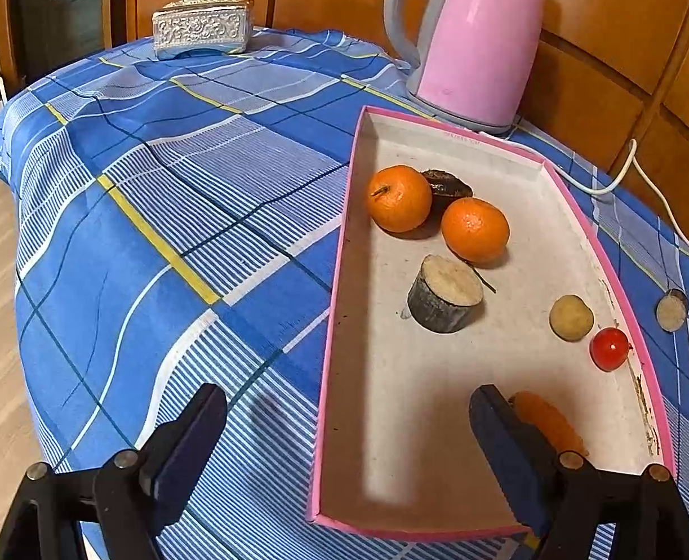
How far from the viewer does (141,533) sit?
0.044 m

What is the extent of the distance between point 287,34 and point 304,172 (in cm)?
52.6

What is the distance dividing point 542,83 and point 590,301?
40.1 cm

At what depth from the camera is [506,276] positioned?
20.1cm

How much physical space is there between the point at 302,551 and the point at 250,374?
79mm

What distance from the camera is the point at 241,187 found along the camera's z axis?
21.5 centimetres

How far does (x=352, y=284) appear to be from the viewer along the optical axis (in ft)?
0.568

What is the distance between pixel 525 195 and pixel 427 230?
13.7 centimetres

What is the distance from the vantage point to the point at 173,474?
66 mm

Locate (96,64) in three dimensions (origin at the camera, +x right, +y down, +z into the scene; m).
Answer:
(-0.464, -0.408, 0.428)

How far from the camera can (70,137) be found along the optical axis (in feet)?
0.773

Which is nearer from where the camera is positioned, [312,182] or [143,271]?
[143,271]

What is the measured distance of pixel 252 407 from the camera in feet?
0.432

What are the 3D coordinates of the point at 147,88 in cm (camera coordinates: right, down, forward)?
(-24.7, -24.2, 33.5)

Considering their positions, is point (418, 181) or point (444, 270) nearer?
point (444, 270)

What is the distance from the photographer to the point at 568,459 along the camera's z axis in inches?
2.55

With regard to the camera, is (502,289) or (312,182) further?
(312,182)
